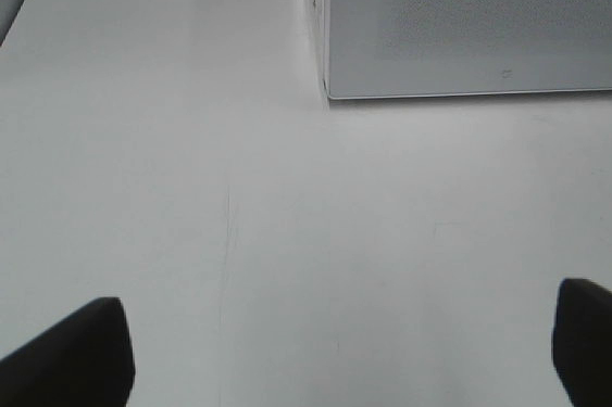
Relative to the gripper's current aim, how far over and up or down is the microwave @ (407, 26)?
5.9 centimeters right, 4.4 centimeters up

